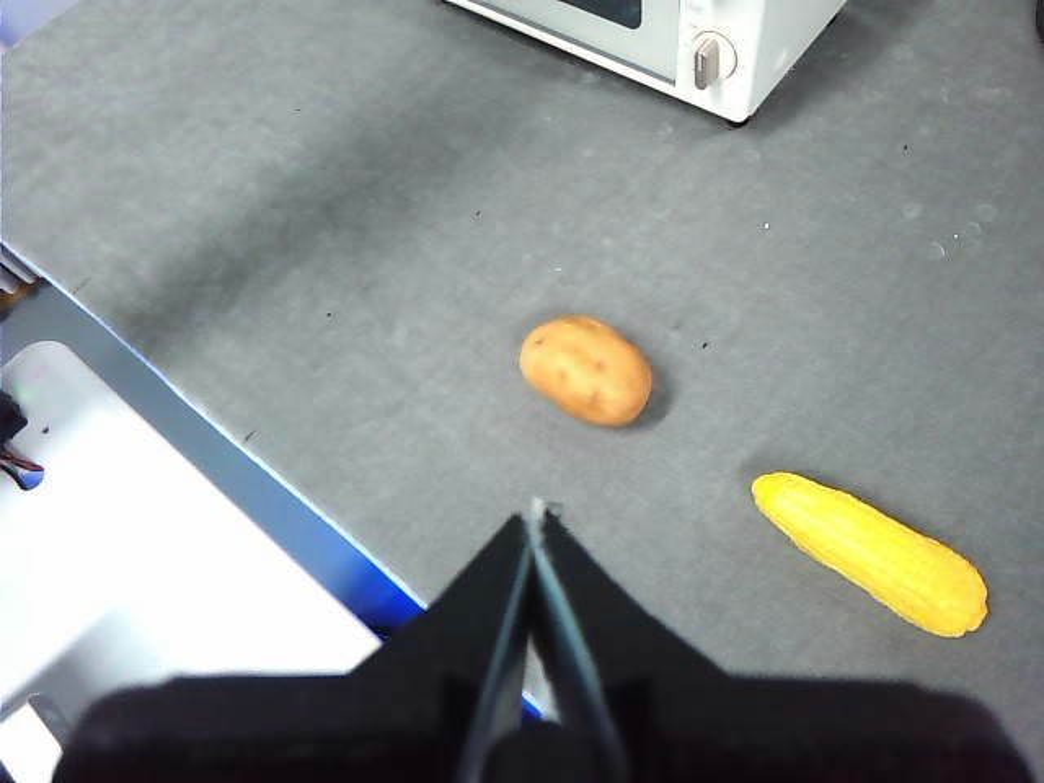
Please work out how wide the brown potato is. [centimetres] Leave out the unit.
6.1
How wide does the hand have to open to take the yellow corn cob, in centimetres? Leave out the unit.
4.3
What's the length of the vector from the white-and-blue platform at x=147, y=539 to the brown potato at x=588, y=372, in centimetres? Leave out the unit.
31.1
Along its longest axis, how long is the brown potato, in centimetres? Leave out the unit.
9.0
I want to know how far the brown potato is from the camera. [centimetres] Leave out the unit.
45.9
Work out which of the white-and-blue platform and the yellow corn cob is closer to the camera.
yellow corn cob
